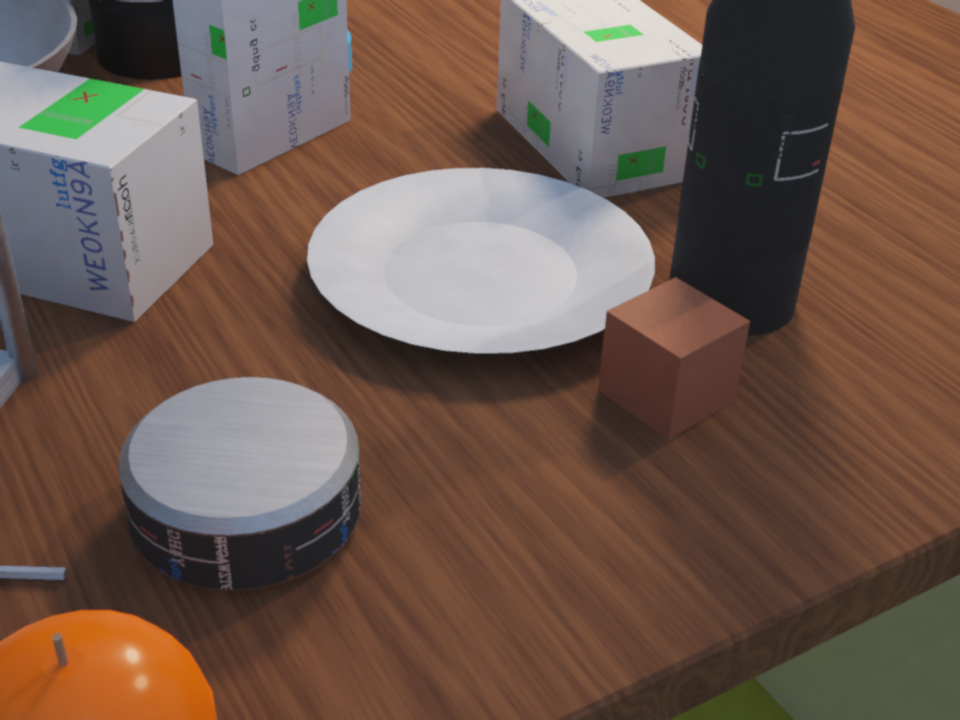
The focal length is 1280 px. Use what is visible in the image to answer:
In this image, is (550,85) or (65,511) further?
(550,85)

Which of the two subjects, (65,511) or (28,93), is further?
(28,93)

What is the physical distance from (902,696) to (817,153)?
31.29 inches

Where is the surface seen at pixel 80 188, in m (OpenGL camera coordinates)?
(-0.169, 0.072, -0.539)

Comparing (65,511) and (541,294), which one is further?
(541,294)

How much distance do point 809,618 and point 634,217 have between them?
268mm

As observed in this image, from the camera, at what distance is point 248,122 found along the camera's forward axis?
2.215 ft

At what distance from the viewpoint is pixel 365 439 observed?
1.686ft

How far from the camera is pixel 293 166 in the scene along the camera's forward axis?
2.283 ft

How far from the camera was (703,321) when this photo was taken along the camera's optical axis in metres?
0.52

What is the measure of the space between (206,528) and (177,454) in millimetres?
37

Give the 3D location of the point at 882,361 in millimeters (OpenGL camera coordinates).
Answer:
(179, -1, -567)

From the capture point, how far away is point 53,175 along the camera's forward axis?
1.772 ft

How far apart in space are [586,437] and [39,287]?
0.26 metres

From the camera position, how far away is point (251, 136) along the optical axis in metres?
0.68

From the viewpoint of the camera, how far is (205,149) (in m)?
0.69

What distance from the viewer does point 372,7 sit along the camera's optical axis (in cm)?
88.3
